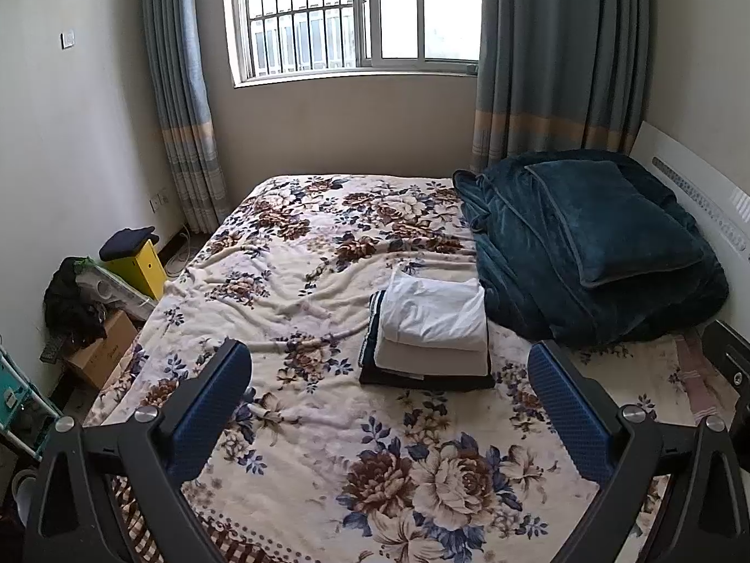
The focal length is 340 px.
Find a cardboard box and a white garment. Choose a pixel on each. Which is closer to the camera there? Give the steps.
Cardboard box: pixel (110, 346), depth ≈ 93.9 cm
White garment: pixel (422, 312), depth ≈ 67.0 cm
Depths: 67.0 < 93.9
Answer: white garment
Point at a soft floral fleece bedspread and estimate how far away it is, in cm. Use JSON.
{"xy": [330, 478], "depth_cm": 47.7}
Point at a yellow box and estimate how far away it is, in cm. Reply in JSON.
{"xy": [141, 269], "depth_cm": 119.4}
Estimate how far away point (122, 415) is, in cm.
49.2
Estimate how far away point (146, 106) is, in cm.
154.7
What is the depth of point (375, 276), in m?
0.918
